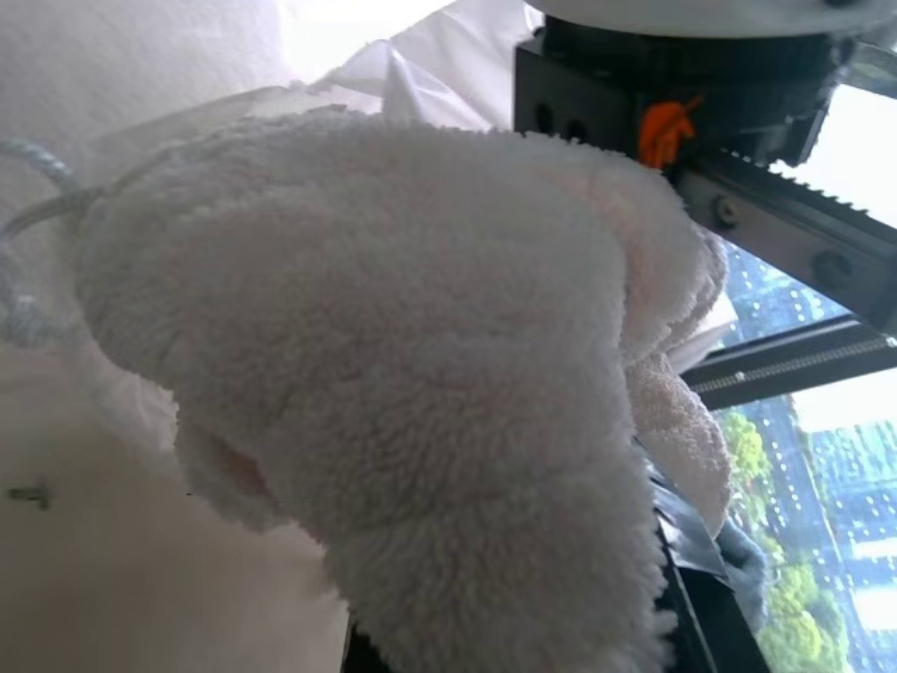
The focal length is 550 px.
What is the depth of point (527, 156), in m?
0.08
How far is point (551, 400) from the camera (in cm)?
5.4
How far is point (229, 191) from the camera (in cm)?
6.7
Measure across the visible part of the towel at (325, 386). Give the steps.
True size ≈ 6.3 cm
Opposite edges: (115, 364), (632, 418)
Apparent size = √((632 - 115)² + (418 - 364)²) = 520 px
